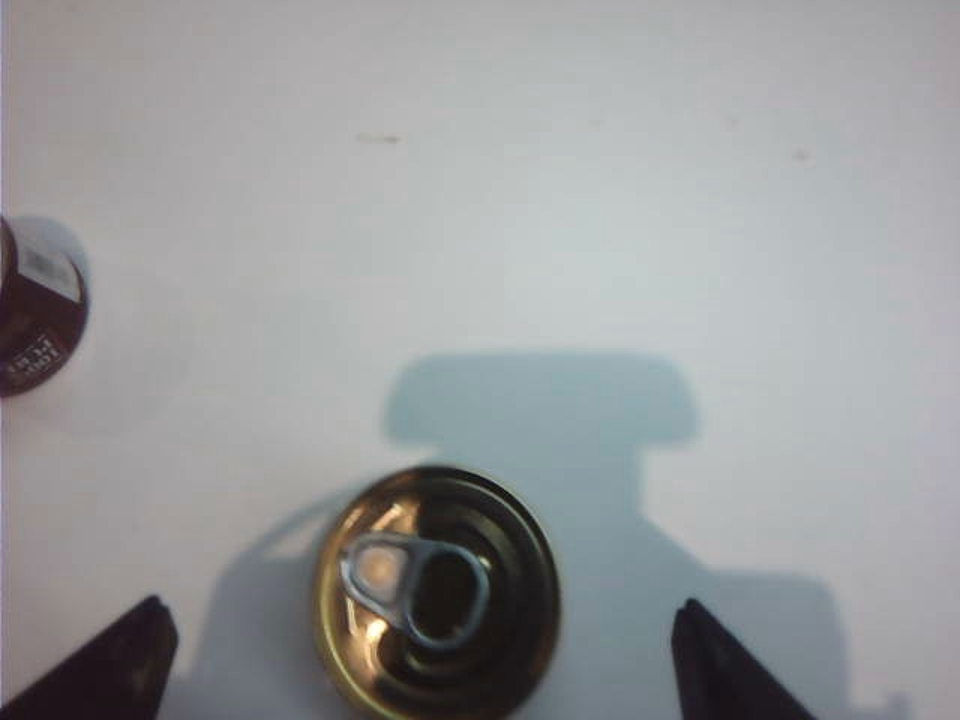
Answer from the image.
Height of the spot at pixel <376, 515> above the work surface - 1.5 in
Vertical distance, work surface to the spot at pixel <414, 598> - 1.5 in
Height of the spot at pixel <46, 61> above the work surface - 0.0 in
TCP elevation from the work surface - 3.5 in
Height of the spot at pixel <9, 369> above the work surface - 0.7 in
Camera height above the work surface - 7.5 in
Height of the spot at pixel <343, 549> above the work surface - 1.5 in
